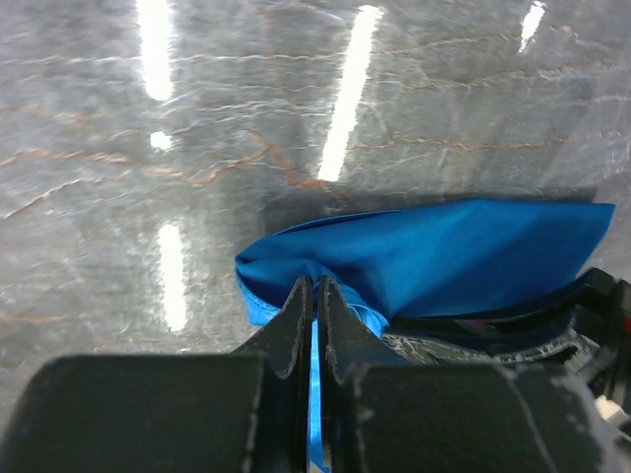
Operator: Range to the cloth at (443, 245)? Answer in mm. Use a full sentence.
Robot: Looking through the camera, the cloth at (443, 245) is about 206 mm away.
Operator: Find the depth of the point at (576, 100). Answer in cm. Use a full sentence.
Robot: The depth of the point at (576, 100) is 16.3 cm.
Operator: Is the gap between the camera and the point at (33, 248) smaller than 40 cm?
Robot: Yes.
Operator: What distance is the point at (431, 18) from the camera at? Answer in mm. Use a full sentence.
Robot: From the viewpoint of this photo, the point at (431, 18) is 136 mm away.
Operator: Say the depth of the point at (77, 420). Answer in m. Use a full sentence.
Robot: The camera is separated from the point at (77, 420) by 0.031 m.
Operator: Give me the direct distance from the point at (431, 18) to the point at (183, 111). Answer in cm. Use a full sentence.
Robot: The distance from the point at (431, 18) to the point at (183, 111) is 9.8 cm.
